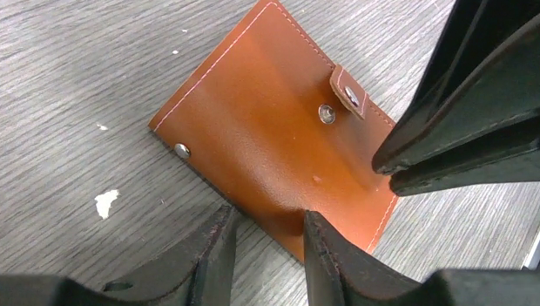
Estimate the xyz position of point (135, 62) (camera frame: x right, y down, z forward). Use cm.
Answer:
(-5.3, -3.5, 15.0)

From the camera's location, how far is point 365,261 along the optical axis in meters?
0.09

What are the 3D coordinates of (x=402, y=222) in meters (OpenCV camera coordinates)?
(0.072, 0.038, 0.202)

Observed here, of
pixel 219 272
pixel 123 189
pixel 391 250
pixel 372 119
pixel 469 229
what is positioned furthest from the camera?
pixel 469 229

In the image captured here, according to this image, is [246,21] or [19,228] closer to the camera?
[19,228]

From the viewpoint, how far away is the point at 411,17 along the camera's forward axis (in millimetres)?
253

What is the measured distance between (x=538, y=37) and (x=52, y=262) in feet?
0.47

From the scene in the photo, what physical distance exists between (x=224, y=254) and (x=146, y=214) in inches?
1.57

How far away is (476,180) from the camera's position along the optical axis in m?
0.12

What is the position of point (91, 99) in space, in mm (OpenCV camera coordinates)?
(-65, -19, 138)

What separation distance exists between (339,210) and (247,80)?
6.5 cm

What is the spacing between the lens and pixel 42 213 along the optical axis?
4.76 inches

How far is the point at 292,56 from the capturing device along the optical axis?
0.16 m

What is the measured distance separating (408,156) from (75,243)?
0.385 feet

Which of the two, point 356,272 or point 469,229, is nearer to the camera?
point 356,272

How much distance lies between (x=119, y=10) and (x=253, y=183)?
0.284 feet

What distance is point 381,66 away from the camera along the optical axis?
0.738 feet

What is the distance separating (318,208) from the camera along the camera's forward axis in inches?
6.03

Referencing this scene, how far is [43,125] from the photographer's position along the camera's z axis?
128 millimetres

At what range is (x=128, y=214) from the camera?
0.439 ft

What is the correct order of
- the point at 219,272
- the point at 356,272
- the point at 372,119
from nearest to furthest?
the point at 356,272 < the point at 219,272 < the point at 372,119

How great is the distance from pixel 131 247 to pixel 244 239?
0.145ft

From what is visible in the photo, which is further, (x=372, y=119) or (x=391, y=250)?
(x=391, y=250)
